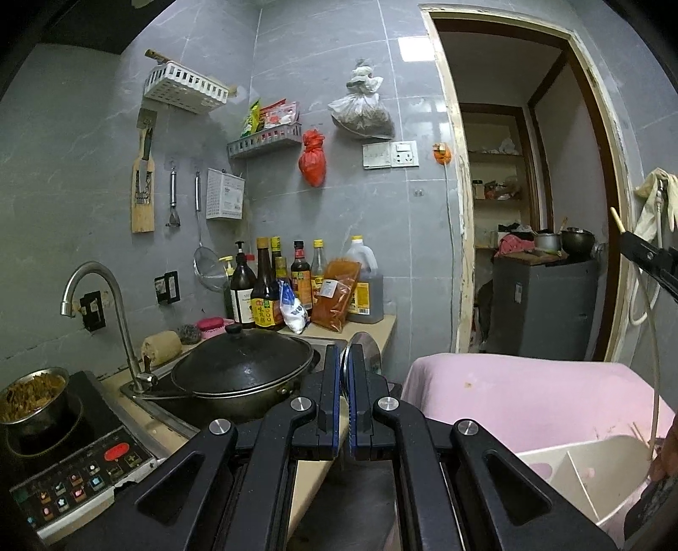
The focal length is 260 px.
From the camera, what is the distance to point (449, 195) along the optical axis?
0.700m

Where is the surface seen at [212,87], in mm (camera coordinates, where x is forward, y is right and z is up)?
(510, -363, 566)

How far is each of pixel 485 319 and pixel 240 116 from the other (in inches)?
71.50

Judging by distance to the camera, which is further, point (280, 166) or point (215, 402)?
point (280, 166)

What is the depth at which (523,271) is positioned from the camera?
1.014 m

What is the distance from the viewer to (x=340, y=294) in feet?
2.342

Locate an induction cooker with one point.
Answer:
[76, 457]

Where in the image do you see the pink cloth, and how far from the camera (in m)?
[508, 394], 0.323 m

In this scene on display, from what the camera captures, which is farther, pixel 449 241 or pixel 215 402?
pixel 449 241

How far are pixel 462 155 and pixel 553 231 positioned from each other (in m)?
1.354

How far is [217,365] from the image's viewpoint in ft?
1.367

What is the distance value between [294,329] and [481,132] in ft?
6.984

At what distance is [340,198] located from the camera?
2.627ft

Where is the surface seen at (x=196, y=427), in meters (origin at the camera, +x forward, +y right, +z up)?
(0.303, -0.216, -0.212)

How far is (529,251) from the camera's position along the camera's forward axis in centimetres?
118.8

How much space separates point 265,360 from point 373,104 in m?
0.732

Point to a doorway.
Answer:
(529, 211)

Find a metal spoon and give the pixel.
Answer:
[366,349]

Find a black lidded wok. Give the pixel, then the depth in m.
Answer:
(241,373), 0.401 m

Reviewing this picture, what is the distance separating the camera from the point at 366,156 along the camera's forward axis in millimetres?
740

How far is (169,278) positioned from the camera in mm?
556

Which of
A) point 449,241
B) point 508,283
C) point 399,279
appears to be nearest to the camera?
point 449,241

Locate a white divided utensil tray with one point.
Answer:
(593,471)
